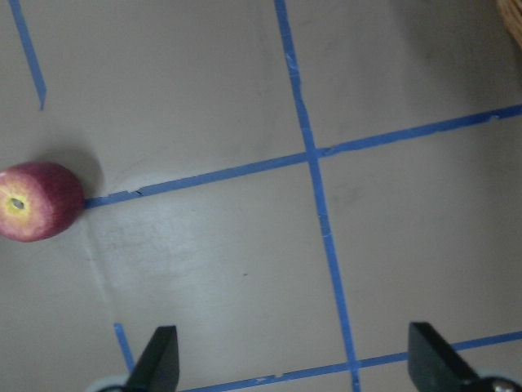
Robot self-check: advance 10 cm in gripper direction; still short of the wicker basket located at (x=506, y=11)?
Options: No | Yes
Answer: Yes
In end-effector terms, how much left/right and up/down until the tool tip points at the wicker basket?
Options: 17.1 cm to the left and 18.4 cm up | 17.1 cm to the right and 18.4 cm down | 17.1 cm to the right and 18.4 cm up | 17.1 cm to the left and 18.4 cm down
Answer: 17.1 cm to the right and 18.4 cm up
How far should you strafe to line up with the apple?
Options: 20.4 cm to the right | 20.4 cm to the left
Answer: 20.4 cm to the left
Quick check: fingertips to the apple, along the approach axis, how far?
Options: 25.0 cm | 11.7 cm | 17.1 cm | 8.0 cm
Answer: 17.1 cm
In the eye-in-hand camera, how far vertically is the apple from the gripper's approach line?
Options: 3.9 cm up | 3.9 cm down
Answer: 3.9 cm up
